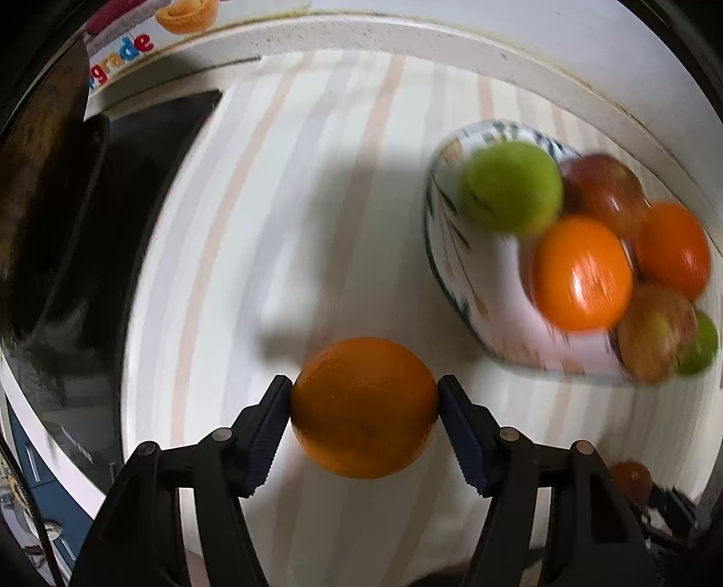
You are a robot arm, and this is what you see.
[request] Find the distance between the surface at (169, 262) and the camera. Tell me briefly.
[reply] About 15.8 cm from the camera.
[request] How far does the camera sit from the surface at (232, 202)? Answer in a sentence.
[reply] The camera is 16.1 cm from the surface at (232, 202).
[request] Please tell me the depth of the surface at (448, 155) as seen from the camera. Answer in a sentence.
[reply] I'd estimate 13.4 cm.
